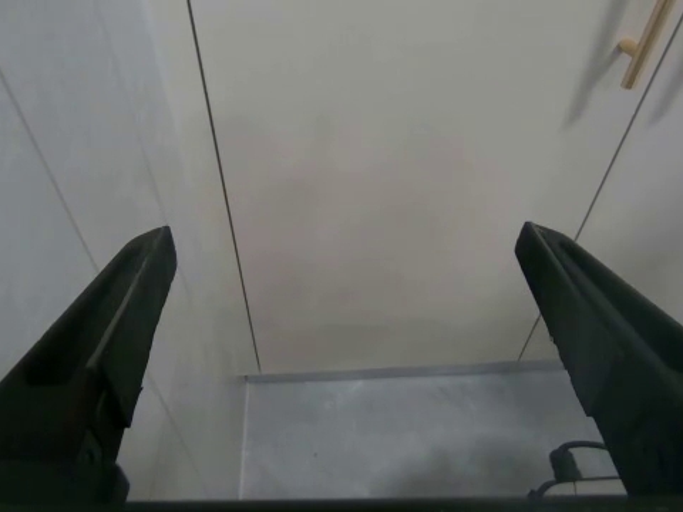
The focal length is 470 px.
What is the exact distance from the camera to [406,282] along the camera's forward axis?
0.59m

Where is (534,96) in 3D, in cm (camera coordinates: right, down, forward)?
(17.3, -14.5, 42.8)

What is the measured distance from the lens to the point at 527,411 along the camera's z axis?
0.78 metres

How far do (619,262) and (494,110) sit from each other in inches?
11.92

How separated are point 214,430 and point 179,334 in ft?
0.57

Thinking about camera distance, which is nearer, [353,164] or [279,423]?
[353,164]

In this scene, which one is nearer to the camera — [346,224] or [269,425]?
[346,224]

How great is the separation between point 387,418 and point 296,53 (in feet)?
1.90

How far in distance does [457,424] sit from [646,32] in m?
0.59

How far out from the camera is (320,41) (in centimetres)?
37.8

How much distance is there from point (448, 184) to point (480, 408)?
45.2cm

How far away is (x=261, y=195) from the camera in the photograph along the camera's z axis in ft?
1.58

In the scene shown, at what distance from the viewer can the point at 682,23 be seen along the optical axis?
1.308ft

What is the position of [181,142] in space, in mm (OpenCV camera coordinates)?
(-153, -108, 434)

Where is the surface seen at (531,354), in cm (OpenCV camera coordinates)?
(29.4, 15.4, 73.5)

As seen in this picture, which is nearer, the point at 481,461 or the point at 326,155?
the point at 326,155

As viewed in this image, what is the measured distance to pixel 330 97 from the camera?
1.345ft

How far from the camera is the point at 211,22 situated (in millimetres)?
368

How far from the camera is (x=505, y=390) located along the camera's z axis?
803 mm

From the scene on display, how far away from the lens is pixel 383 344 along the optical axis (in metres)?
0.69

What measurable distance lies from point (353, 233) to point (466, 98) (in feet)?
0.60
